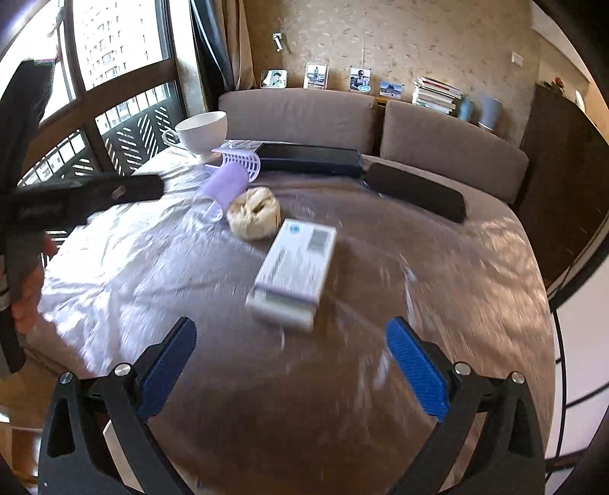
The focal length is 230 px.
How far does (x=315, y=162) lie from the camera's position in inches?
11.30

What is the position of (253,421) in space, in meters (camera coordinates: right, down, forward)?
(-0.027, 0.109, 0.125)

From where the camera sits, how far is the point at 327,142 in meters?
1.17

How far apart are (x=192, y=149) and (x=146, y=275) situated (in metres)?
0.22

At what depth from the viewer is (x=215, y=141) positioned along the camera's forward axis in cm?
31.3

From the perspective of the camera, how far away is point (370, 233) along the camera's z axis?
0.740 feet

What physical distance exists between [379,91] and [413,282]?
4.556 feet

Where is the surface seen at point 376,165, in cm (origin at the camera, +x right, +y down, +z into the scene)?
(11.7, -13.0, 30.0)

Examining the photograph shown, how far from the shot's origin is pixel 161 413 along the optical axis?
0.12m

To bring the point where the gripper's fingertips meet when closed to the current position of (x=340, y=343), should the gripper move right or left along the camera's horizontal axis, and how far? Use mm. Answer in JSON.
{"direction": "right", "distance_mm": 33}

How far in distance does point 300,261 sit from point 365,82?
1398 millimetres

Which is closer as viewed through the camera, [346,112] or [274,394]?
[274,394]

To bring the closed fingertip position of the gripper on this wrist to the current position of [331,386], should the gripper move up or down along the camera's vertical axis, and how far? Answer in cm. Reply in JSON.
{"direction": "down", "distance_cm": 5.1}

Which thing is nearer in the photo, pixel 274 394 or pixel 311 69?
pixel 274 394

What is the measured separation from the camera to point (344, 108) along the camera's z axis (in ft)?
3.32

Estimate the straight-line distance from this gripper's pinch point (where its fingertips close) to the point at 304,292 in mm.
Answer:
42

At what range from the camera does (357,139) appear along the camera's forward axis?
3.637 ft

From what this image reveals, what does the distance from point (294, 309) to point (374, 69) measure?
149.1 centimetres

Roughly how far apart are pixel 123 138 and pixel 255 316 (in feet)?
4.59

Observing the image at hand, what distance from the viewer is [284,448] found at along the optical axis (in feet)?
0.37

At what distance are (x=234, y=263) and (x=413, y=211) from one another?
0.21 metres

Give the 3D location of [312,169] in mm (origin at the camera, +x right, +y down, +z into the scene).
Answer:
(25, -115, 294)

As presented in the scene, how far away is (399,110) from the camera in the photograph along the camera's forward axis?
921 mm

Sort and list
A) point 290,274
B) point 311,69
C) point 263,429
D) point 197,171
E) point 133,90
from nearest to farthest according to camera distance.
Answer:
point 263,429 → point 290,274 → point 197,171 → point 133,90 → point 311,69

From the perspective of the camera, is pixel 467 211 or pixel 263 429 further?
pixel 467 211

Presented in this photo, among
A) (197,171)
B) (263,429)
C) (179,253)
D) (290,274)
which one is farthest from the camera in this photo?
(197,171)

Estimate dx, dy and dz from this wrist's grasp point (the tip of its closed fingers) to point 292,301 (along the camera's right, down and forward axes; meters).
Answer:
(-0.002, -0.005, 0.035)
